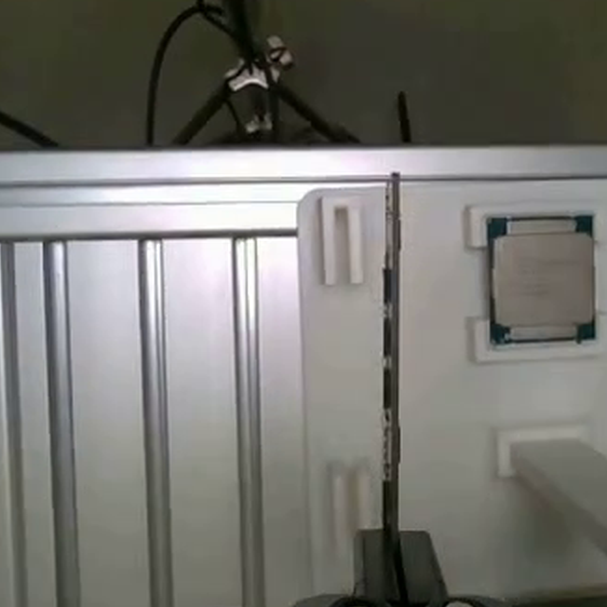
Query: Estimate the distance between the camera and the loose processor chip near (540, 280). A rough figure will do. Spell it out.
Result: twelve inches
